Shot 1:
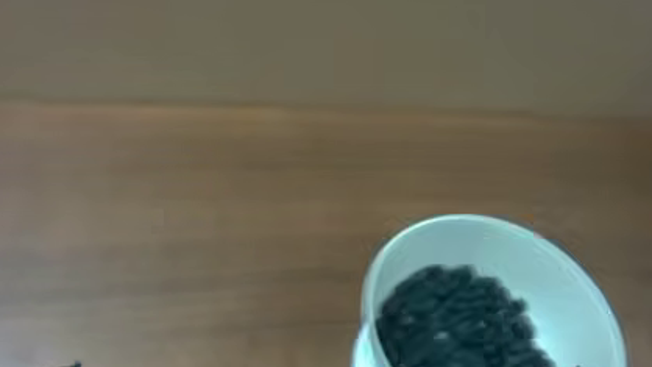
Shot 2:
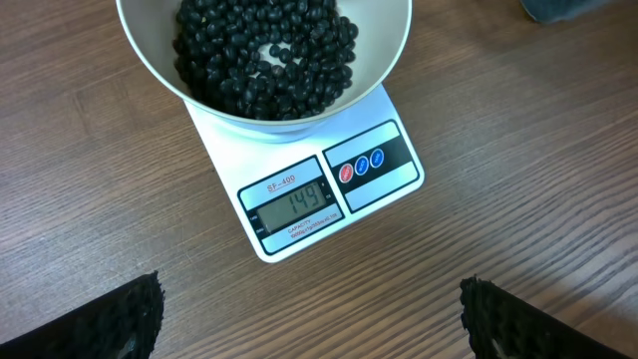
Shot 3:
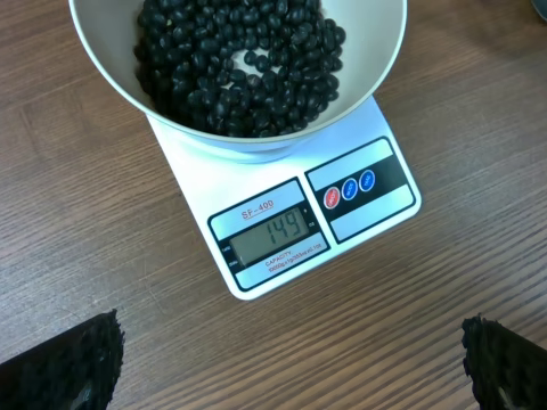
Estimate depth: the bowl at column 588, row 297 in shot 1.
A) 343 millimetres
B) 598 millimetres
A
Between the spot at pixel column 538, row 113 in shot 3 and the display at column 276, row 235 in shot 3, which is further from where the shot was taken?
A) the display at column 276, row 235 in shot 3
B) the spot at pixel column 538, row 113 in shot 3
B
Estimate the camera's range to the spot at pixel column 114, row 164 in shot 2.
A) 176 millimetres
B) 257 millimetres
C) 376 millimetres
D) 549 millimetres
B
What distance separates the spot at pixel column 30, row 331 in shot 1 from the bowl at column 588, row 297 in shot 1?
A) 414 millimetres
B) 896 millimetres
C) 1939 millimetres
A
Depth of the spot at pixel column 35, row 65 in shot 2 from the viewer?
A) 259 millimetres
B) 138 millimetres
A
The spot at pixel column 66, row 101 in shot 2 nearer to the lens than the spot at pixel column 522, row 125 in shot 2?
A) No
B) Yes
B
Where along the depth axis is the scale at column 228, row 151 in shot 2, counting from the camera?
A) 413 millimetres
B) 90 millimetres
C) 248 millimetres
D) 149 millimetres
C
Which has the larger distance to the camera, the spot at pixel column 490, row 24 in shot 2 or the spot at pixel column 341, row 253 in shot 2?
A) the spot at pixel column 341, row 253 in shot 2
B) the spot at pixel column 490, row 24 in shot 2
B
